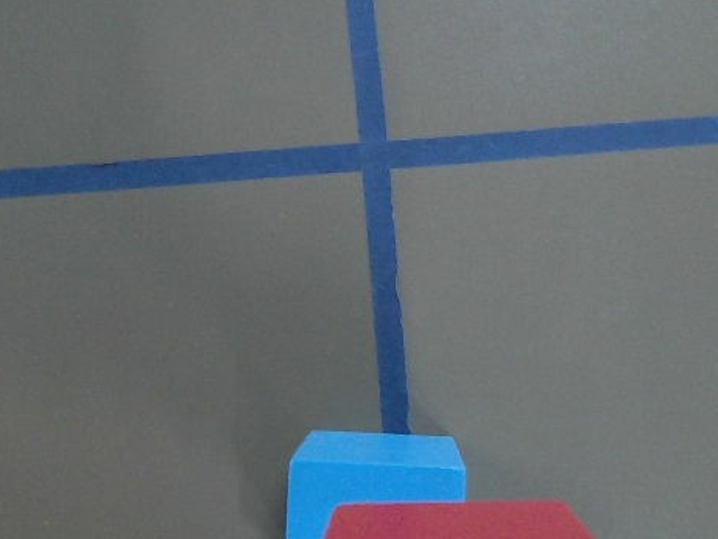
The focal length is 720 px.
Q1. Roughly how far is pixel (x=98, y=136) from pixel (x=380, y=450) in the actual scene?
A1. 148 mm

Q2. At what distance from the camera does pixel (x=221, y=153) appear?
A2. 260 mm

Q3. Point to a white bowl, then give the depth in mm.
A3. Not visible

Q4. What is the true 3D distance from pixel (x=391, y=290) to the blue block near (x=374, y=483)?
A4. 75 mm

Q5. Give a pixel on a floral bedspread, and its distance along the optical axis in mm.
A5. Not found

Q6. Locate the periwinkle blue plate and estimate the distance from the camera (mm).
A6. Periwinkle blue plate not found

